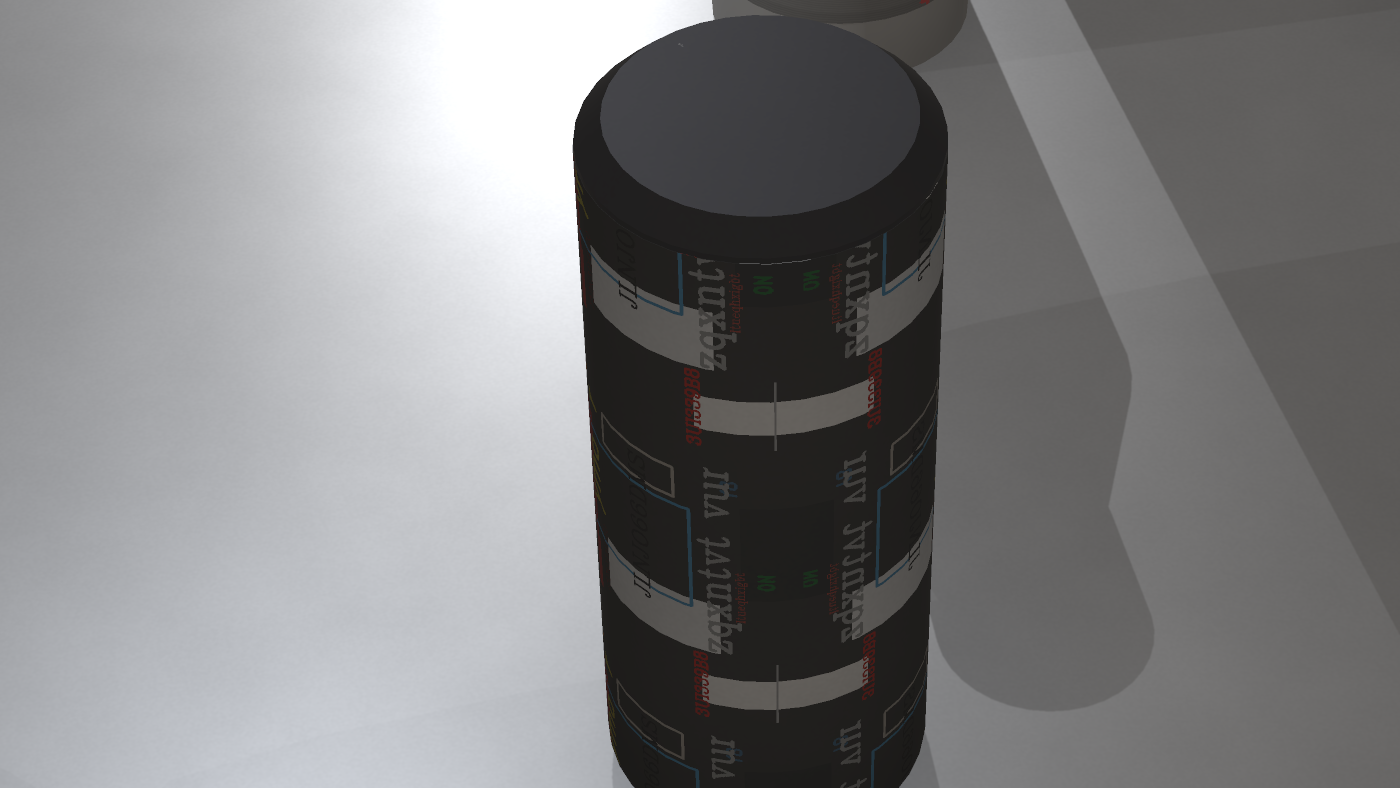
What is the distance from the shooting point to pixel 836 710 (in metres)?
0.512

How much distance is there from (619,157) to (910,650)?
0.107 meters

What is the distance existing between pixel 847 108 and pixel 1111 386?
0.166 m

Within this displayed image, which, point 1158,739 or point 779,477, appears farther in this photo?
point 1158,739

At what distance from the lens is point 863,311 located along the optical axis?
1.497 ft

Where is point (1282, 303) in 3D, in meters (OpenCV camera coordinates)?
(0.112, -0.017, 0.628)

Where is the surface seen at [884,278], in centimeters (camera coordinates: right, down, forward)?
(2.6, -1.6, 45.5)

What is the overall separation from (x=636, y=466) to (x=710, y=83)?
2.30 inches

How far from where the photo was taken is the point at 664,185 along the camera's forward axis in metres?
0.450

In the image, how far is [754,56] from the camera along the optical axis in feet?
1.542

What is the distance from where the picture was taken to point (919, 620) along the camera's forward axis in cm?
51.8

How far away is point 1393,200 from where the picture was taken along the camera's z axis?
0.649 m

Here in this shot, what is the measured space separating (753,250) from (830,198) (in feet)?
0.043

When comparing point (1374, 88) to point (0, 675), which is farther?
point (1374, 88)

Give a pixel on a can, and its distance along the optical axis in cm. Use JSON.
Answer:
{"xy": [763, 401], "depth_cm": 46.3}

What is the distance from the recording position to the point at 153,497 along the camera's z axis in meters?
0.597

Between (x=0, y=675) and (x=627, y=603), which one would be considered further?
(x=0, y=675)

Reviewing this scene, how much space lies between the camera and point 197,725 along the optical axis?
55.7 centimetres
